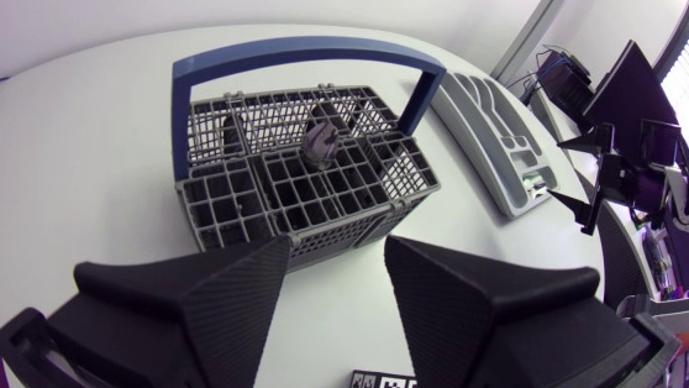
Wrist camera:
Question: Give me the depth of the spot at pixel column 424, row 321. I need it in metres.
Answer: 0.075 metres.

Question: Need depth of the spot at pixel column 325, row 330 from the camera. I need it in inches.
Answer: 10.5 inches.

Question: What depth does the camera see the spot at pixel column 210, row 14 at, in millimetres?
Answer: 475 millimetres.

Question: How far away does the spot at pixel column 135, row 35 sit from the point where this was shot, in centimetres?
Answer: 41.0 centimetres.

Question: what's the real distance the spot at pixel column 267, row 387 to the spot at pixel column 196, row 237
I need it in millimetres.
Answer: 171 millimetres.

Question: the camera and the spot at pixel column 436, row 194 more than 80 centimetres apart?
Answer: No.

